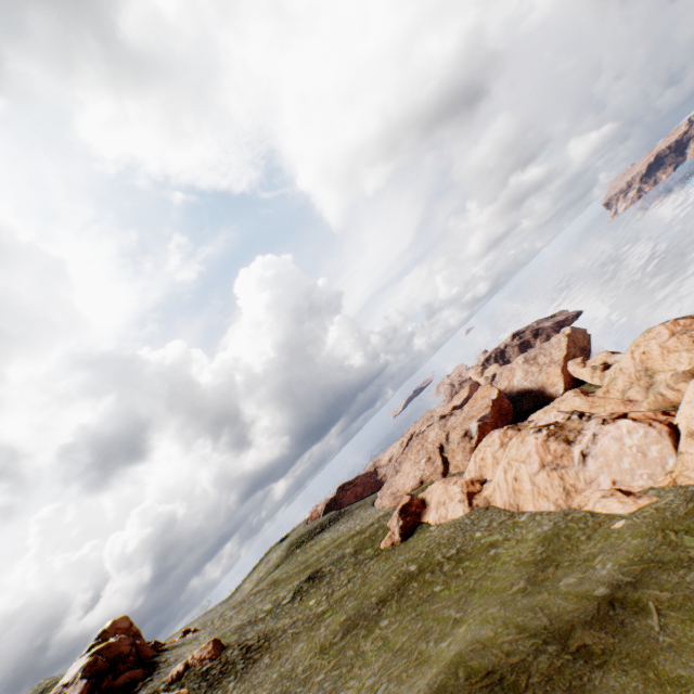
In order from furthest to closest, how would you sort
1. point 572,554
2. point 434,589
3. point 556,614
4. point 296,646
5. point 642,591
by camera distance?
point 296,646, point 434,589, point 572,554, point 556,614, point 642,591

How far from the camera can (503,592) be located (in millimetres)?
21297

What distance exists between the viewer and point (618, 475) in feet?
88.8

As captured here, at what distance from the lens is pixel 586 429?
30781mm

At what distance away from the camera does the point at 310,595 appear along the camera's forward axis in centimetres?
4241

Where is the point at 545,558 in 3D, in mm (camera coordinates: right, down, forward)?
(13073, 13927, 22797)

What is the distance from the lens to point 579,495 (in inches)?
1139

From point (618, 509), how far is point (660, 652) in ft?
47.5

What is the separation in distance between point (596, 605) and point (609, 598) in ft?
2.35

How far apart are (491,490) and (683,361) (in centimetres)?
2734

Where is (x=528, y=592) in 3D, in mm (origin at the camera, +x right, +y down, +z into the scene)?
(10281, 13902, 19641)

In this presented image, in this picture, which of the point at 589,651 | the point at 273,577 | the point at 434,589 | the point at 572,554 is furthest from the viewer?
the point at 273,577

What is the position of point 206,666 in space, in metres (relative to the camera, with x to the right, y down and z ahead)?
(-13.62, 30.97, 33.66)

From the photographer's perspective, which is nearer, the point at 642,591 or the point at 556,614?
the point at 642,591

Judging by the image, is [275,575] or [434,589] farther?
[275,575]

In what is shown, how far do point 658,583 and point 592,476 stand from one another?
576 inches

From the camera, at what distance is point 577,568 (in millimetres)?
19812

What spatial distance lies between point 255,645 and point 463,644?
28287mm

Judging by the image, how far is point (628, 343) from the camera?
236 feet

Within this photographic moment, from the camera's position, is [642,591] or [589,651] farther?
[642,591]

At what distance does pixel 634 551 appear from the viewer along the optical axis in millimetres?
18609

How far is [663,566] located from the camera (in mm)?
16156

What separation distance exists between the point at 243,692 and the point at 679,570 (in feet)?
107
